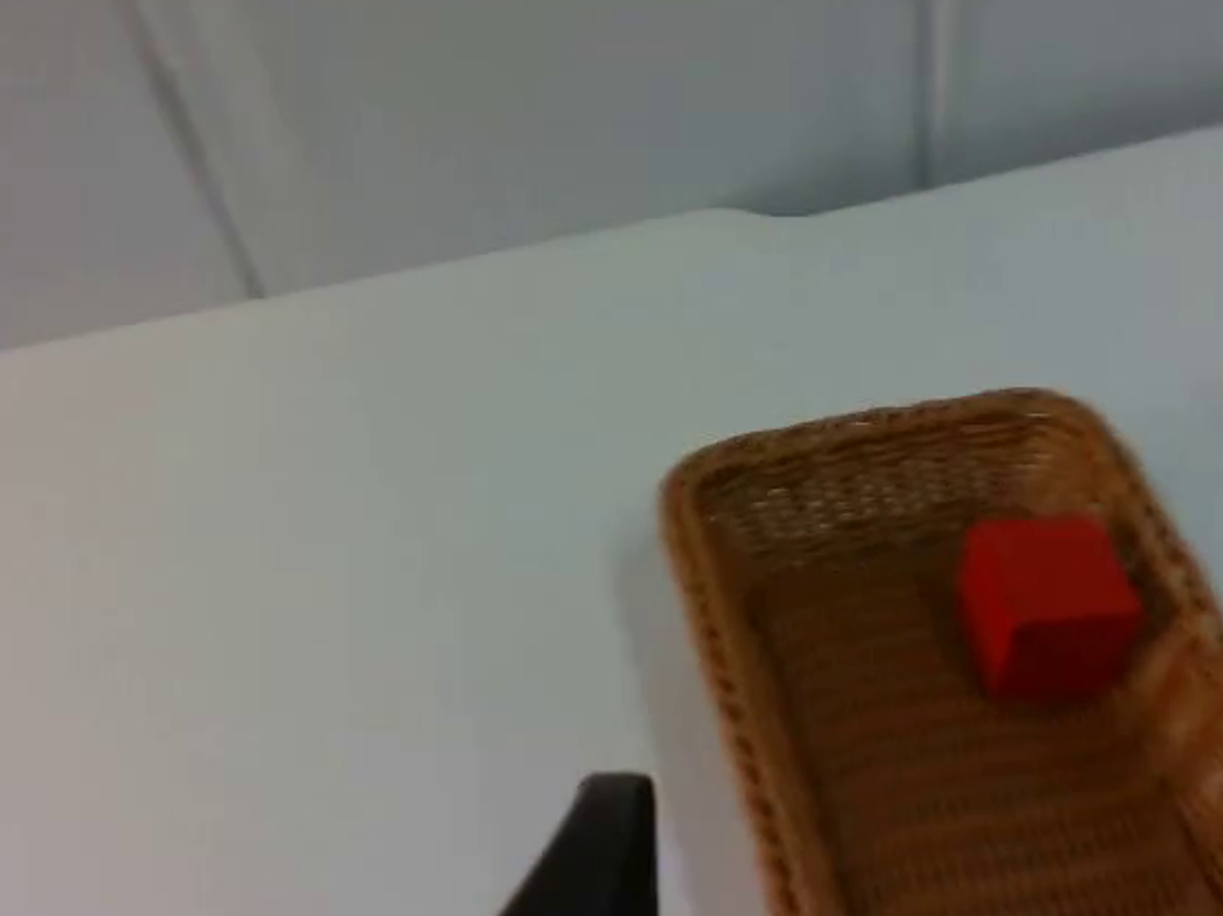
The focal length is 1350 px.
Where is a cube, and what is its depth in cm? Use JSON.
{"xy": [1044, 605], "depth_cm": 49.7}
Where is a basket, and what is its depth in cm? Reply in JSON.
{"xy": [706, 580], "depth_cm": 51.8}
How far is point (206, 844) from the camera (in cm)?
52.6
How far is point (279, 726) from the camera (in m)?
0.563
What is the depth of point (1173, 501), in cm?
61.7
